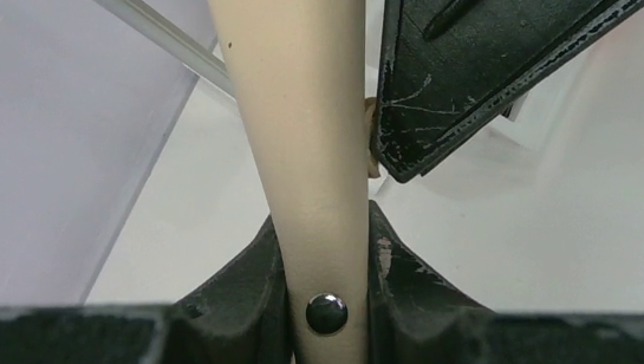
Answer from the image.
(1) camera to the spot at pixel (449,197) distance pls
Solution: 44.2 centimeters
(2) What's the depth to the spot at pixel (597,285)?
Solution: 36.1 centimeters
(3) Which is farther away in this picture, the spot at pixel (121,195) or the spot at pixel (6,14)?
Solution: The spot at pixel (121,195)
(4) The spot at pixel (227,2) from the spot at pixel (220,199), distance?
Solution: 51.3 centimeters
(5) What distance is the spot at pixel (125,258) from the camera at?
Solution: 65.9 centimeters
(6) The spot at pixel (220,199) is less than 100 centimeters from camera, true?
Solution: Yes
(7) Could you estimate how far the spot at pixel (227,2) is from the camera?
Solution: 9.6 centimeters
